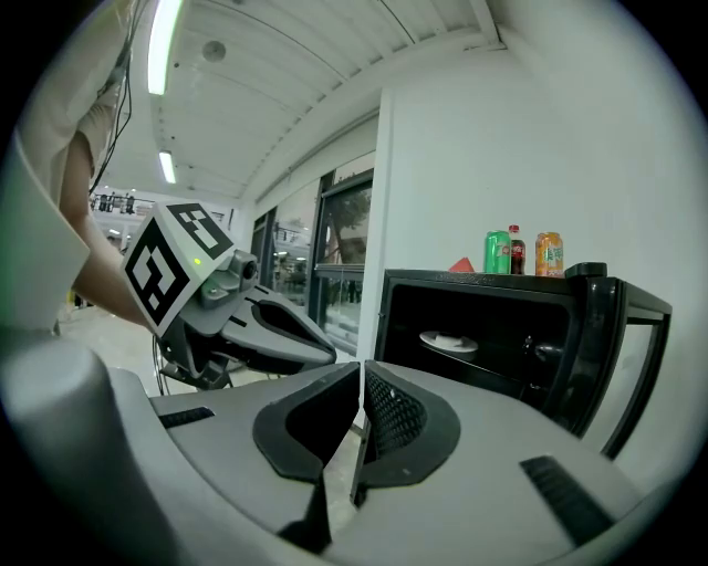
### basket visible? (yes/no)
No.

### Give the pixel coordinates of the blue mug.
I'd need a view that shows the blue mug, and this one doesn't.

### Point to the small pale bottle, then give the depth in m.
I'd need a view that shows the small pale bottle, and this one doesn't.

